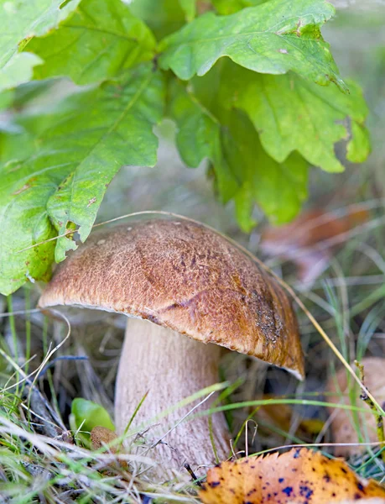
How long is the white stem at (x=167, y=388), measured along its longest visible side (centimetres)? Use a full sentence.
Answer: A ruler laid along the white stem at (x=167, y=388) would read about 6.1 centimetres.
Does the fallen leaf at (x=312, y=238) measure wider than 2.5 centimetres across?
Answer: Yes
Does the white stem at (x=167, y=388) fit in 2 centimetres of space side to side?
Answer: No
Please tell me the depth of the fallen leaf at (x=312, y=238) as seen from the camera. I need it in centimetres. Use a full sentence.
Answer: The depth at the fallen leaf at (x=312, y=238) is 44.3 centimetres.
Compute the depth of the green oak leaf at (x=237, y=158) in camera coordinates. I need it in centimetres. Use a full sentence.
Answer: By my estimate, the green oak leaf at (x=237, y=158) is 32.0 centimetres from the camera.
